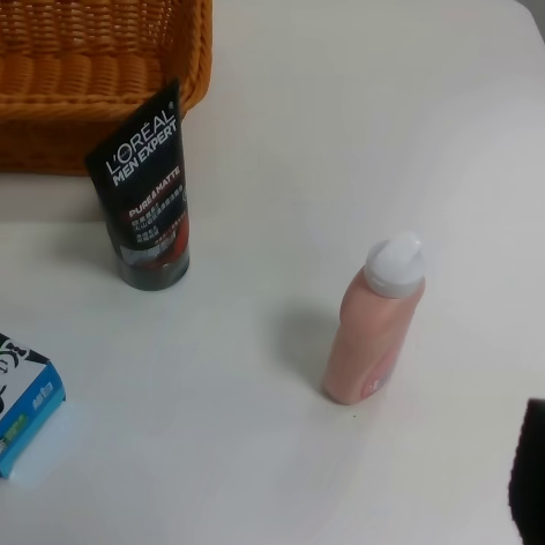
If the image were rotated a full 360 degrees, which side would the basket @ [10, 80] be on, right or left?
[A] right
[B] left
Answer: [B] left
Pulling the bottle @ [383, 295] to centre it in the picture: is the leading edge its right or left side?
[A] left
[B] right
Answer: [A] left
